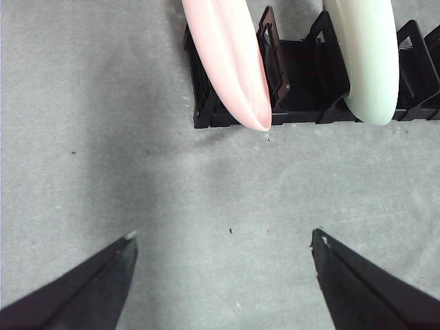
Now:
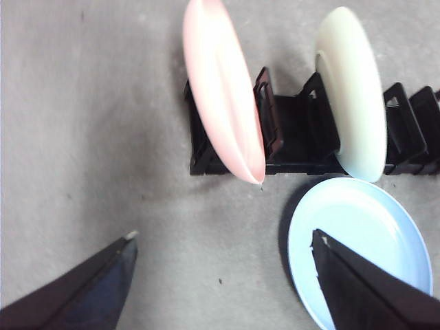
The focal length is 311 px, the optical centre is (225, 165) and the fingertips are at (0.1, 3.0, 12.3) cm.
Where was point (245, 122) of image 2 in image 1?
[249, 69]
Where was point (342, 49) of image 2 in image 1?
out of view
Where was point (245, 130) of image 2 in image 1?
[249, 78]
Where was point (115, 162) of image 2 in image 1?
[117, 117]
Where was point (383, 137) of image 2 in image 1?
[395, 80]
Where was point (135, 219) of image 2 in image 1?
[141, 174]
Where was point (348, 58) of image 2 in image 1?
out of view
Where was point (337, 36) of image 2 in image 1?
out of view
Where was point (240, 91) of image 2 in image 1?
[243, 36]
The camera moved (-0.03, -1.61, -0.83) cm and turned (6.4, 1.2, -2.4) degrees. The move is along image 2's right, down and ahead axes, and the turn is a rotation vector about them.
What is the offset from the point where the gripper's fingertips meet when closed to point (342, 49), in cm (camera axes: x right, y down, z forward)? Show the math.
Same point in image 1: out of view, so can't triangulate
Depth ≈ 29.9 cm
Right of the camera ≈ 11.2 cm
Down from the camera ≈ -11.0 cm
From the fingertips = (right, down, depth) − fingertips = (11.2, -11.0, 29.9) − (0.1, 3.0, 12.3) = (11.1, -14.0, 17.6) cm
Between the fingers? no
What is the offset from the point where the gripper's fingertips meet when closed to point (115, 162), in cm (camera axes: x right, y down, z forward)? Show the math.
Same point in image 1: (117, 117)
Lens distortion: small
Without the rotation = (117, 117) rotated by (-6.4, -1.2, 2.4) degrees = (112, 147)
Shift in y = 147 − 162 = -15 px
Pixels from centre = 147 − 165 = -18 px
Depth = (focal length × move down − pixels from centre × move ahead) / shift = (311 × (-1.61) − (-18) × (-0.83)) / (-15) = (-500.71 − 14.94) / (-15) = -515.65 / (-15) = 34.4 cm
Right of the camera ≈ -12.0 cm
Down from the camera ≈ -0.3 cm
From the fingertips = (right, down, depth) − fingertips = (-12.0, -0.3, 34.4) − (0.1, 3.0, 12.3) = (-12.1, -3.3, 22.1) cm
Between the fingers? no
